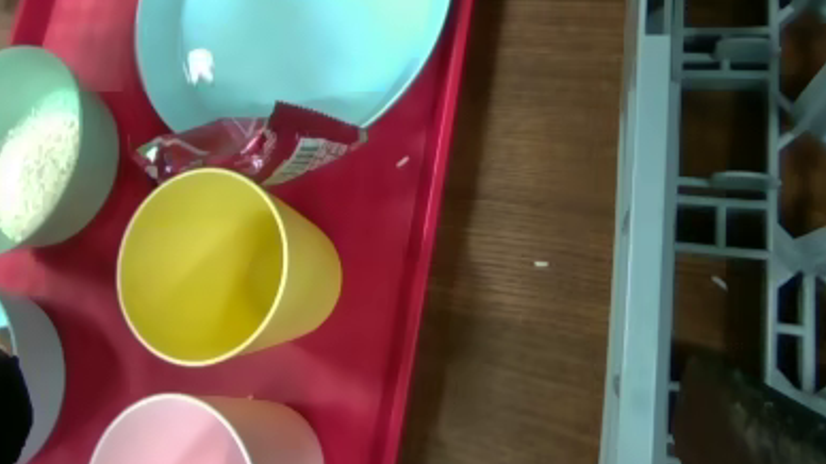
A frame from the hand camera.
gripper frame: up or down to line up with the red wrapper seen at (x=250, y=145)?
down

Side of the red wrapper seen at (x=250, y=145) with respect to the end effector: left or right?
left

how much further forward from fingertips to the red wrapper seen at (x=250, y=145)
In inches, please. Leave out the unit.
7.7

